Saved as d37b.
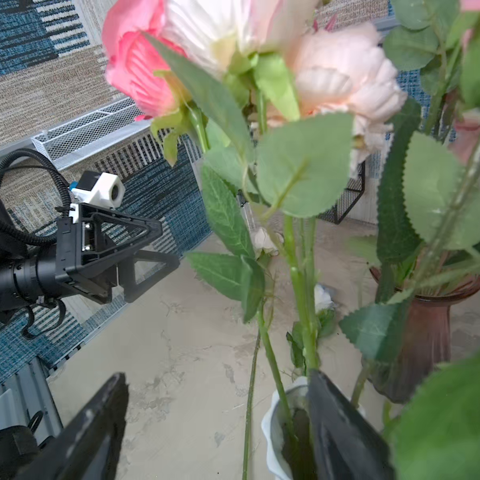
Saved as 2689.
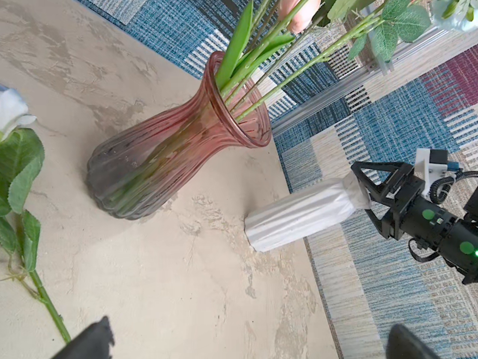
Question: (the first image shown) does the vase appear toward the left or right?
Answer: Right.

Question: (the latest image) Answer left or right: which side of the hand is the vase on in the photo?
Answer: Left.

